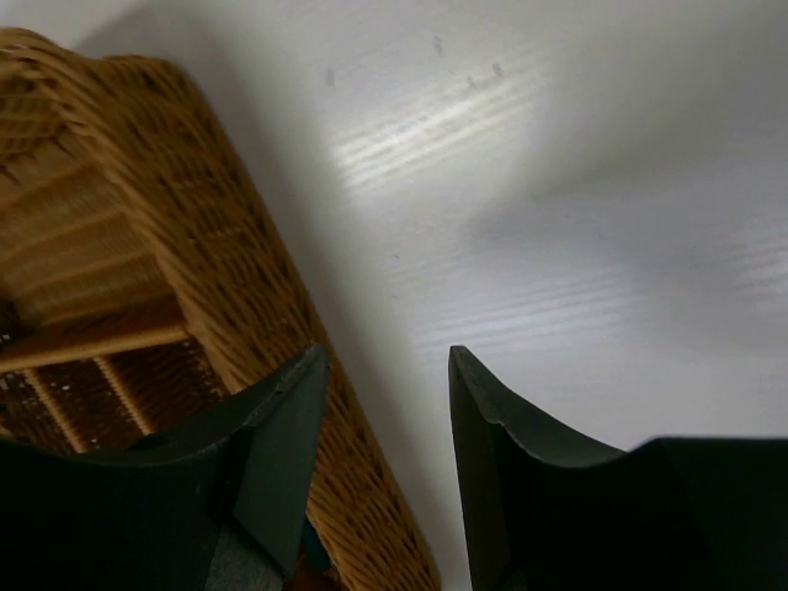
**Question:** How much do the fingers need to go left or right to get in line with the wicker tray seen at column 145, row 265?
**Answer:** About 145 mm to the left, I think.

**Question:** How far in front of the end effector tip, along its axis, is the wicker tray?
**Answer:** Still 109 mm.

